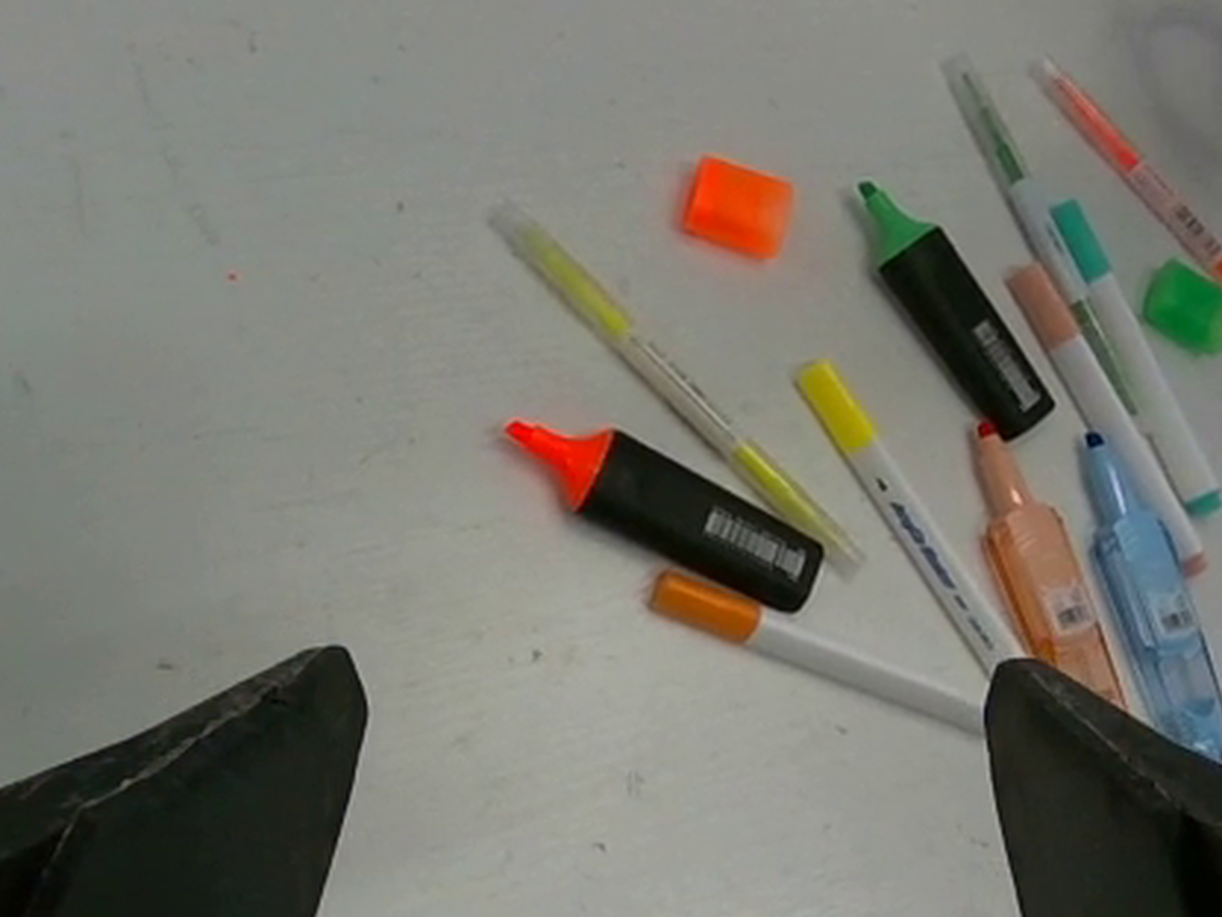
<question>gripper aperture needed for the orange cap located at 741,204? A rough figure will do. Say it as you would aloud.</question>
<answer>three centimetres</answer>
<question>Report the depth value at the yellow pen located at 518,230. A rough figure will do. Say it as you would aloud.</question>
<answer>thirty-five centimetres</answer>
